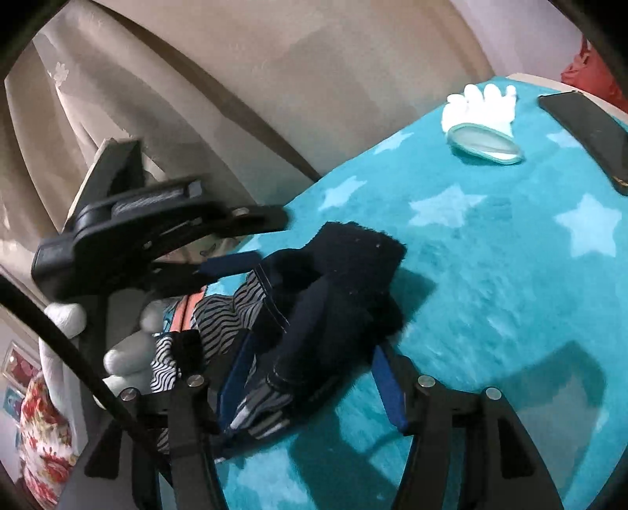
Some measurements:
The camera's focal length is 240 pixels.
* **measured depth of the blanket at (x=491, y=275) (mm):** 95
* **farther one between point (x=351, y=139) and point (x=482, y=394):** point (x=351, y=139)
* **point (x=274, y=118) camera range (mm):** 303
